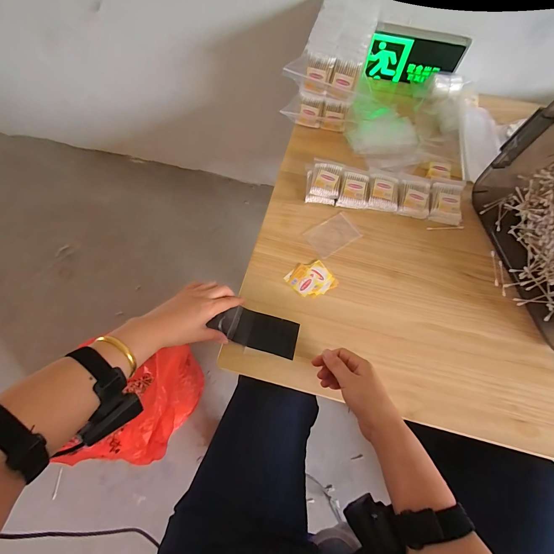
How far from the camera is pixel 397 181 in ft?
1.986

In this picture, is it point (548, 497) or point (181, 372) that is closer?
point (548, 497)

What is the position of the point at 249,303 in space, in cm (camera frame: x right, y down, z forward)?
(-4.9, 4.7, 53.4)

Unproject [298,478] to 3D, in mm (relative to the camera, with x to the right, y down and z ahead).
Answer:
(35, 324, 486)

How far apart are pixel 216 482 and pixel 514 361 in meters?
0.503

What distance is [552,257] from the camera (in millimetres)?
536

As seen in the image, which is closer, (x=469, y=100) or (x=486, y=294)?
(x=486, y=294)

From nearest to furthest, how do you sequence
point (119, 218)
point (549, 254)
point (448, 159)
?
1. point (549, 254)
2. point (448, 159)
3. point (119, 218)

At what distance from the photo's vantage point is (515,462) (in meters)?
0.486

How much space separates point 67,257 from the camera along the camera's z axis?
1085 mm

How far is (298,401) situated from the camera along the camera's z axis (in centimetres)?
52.2

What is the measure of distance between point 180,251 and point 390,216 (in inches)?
31.74

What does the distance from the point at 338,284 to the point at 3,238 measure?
50.29 inches

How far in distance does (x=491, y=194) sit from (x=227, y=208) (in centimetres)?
87.2

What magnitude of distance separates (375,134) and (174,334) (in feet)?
1.941

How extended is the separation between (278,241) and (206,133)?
3.247ft

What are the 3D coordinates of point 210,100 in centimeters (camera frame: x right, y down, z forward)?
(-28.1, -74.4, 127.4)

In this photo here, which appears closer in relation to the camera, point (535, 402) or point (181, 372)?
point (535, 402)

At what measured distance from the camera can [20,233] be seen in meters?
1.142

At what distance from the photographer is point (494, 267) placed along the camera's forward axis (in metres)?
0.565

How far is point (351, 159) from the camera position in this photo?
2.169 ft

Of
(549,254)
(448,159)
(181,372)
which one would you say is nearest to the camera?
(549,254)

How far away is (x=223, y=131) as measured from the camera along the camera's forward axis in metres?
1.324
